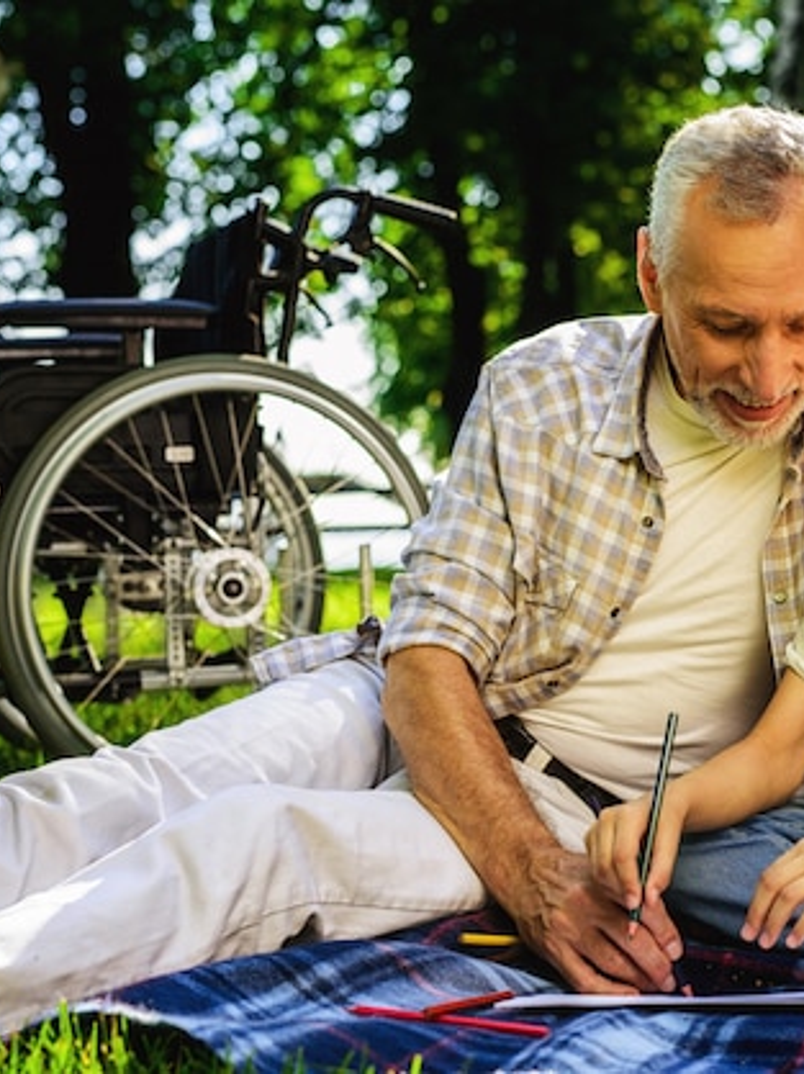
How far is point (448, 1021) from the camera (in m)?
2.432
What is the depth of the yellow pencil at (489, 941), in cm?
280.9
